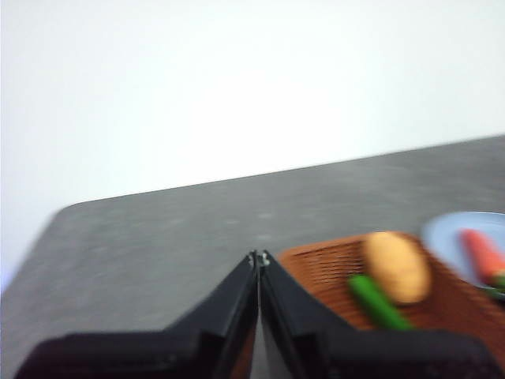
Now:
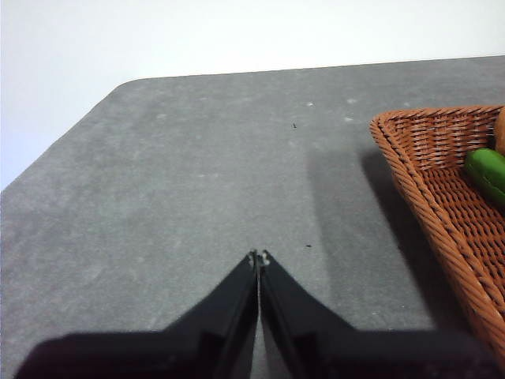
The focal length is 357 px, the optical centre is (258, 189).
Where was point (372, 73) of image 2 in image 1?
[280, 182]
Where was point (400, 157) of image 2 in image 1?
hidden
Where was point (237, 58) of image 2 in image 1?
[163, 178]
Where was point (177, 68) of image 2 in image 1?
[108, 192]
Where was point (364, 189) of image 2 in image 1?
hidden
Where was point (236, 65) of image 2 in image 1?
[163, 184]
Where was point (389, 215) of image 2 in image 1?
hidden
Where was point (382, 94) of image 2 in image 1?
[288, 206]
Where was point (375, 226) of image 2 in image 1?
hidden
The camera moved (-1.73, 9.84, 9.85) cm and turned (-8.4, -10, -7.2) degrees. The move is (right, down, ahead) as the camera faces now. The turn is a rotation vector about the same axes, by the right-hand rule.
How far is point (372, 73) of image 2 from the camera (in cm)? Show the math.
In image 1: (280, 182)
Lens distortion: small
Without the rotation = (280, 182) rotated by (8.4, 10, 7.2) degrees = (349, 135)
Disparity in y = 135 - 73 = 62 px
Pixels from centre = 135 - 189 = -54 px
Depth = (focal length * move down - pixels from centre * move ahead) / disparity = (357 * 9.84 - (-54) * 9.85) / 62 = (3512.88 - (-531.9)) / 62 = 4044.78 / 62 = 65.2 cm
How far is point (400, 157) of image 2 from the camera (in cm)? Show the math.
In image 1: hidden, so can't triangulate
Estimated depth ~ 28.7 cm
